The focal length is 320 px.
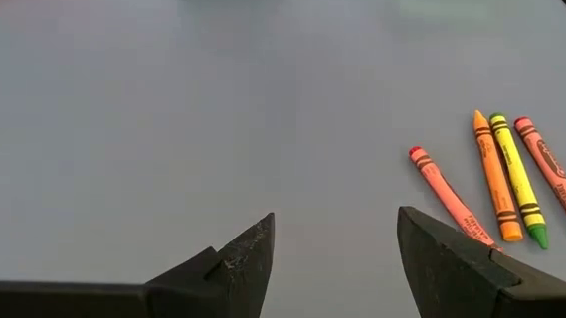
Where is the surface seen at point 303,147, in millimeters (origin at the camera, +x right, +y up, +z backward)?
(14, 7, -211)

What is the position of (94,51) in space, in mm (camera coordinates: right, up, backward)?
(-175, 100, -309)

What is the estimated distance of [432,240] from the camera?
76 millimetres

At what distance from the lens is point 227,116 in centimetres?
23.6

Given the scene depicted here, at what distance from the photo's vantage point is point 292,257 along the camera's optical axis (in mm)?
165

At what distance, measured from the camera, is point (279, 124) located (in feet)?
0.742

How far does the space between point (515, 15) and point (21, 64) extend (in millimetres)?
456

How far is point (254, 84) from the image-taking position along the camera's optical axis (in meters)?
0.256

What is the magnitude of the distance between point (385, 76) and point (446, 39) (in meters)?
0.075

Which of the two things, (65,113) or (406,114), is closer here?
(406,114)

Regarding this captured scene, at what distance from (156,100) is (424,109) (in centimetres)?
20.0

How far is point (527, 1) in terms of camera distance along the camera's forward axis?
0.299 m

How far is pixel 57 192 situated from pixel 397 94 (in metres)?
0.238

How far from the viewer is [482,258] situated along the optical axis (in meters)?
0.064

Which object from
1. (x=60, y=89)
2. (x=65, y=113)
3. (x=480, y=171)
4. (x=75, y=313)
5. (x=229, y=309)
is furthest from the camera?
(x=60, y=89)

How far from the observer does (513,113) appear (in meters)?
0.212

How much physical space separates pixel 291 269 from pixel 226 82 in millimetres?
161

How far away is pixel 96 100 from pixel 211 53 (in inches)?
3.95

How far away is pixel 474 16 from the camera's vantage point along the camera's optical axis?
0.950ft

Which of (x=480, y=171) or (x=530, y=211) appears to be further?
(x=480, y=171)

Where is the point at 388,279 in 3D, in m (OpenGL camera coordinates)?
(0.052, -0.059, -0.154)

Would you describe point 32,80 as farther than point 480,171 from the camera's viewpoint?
Yes

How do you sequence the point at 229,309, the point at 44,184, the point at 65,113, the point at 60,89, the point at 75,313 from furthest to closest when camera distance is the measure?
the point at 60,89 > the point at 65,113 > the point at 44,184 > the point at 229,309 > the point at 75,313
